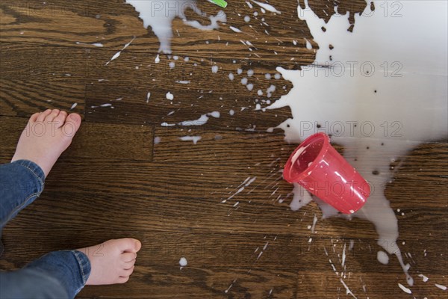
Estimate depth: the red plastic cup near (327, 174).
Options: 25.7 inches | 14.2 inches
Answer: 25.7 inches
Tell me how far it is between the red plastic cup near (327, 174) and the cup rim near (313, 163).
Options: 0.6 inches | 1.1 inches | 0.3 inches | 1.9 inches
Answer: 1.1 inches
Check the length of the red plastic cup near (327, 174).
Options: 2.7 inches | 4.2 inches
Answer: 4.2 inches
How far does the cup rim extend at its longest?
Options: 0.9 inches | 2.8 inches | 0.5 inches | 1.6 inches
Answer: 2.8 inches
